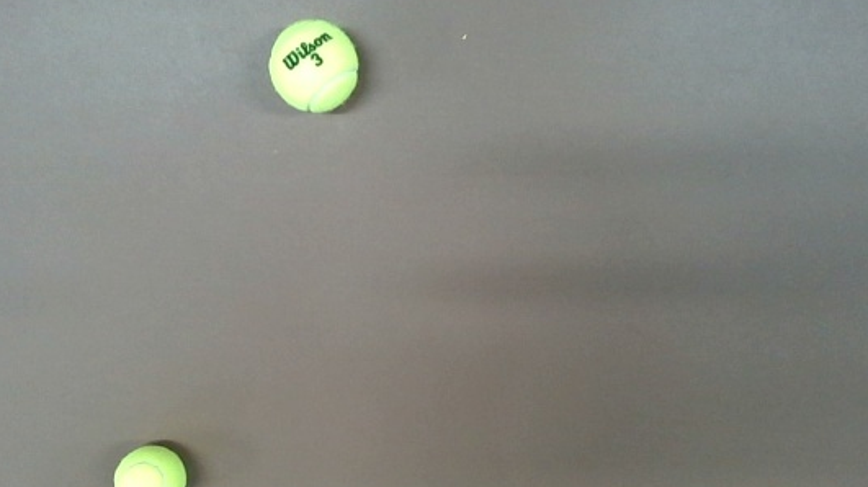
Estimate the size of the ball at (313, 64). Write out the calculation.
Physical span ≈ 6.6 cm
Opposite edges: (313, 20), (313, 111)
Span in pixels = 111 - 20 = 91 px
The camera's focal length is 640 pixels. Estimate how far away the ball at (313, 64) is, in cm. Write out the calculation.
Depth = focal length · physical span / span in pixels = 640 · 6.6 / 91 = 46.4 cm
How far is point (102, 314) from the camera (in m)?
0.61
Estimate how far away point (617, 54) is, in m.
0.52
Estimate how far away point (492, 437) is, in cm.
64.0
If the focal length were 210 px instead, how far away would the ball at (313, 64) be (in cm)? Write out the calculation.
Depth = focal length · physical span / span in pixels = 210 · 6.6 / 91 = 15.2 cm
